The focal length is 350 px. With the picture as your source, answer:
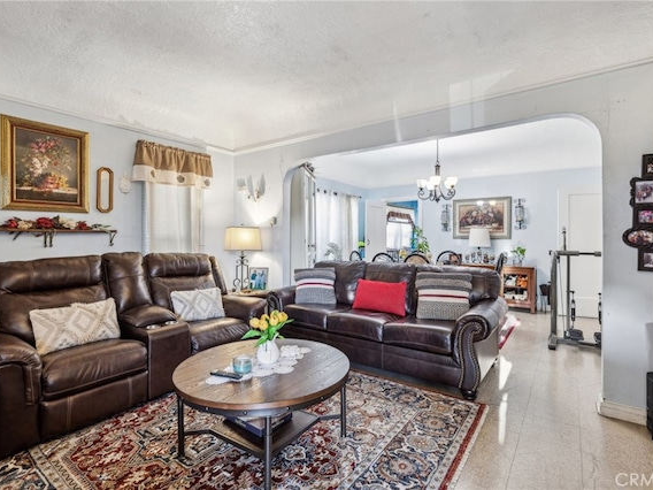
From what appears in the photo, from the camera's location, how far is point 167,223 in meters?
4.10

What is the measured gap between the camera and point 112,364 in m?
2.41

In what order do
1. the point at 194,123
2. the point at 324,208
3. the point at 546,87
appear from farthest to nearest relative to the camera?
the point at 324,208 → the point at 194,123 → the point at 546,87

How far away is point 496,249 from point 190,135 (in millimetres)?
5533

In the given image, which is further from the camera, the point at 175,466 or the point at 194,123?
the point at 194,123

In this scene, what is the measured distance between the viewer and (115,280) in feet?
10.3

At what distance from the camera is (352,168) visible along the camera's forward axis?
685 centimetres

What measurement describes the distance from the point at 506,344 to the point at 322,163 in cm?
393

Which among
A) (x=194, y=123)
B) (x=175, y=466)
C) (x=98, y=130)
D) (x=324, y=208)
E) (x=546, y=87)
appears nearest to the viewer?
(x=175, y=466)

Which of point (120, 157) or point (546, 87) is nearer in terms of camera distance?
point (546, 87)

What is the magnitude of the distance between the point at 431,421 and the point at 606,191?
206cm

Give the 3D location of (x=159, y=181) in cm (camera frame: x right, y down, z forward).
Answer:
(-187, -71, 395)

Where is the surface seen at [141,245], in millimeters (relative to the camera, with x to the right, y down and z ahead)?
(-2038, 6, 3902)

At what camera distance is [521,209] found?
248 inches

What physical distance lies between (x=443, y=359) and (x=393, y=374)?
0.62 m

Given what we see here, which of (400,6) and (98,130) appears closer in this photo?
(400,6)

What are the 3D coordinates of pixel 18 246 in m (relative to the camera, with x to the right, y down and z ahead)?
(-2.63, 0.01, 3.02)

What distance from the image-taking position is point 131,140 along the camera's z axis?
380 centimetres

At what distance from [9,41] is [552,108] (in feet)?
13.9

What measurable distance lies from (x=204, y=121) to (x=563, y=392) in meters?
4.70

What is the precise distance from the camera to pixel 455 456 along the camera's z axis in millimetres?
2032

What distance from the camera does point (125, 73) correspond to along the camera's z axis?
10.6 feet

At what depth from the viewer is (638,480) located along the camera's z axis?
1835 millimetres
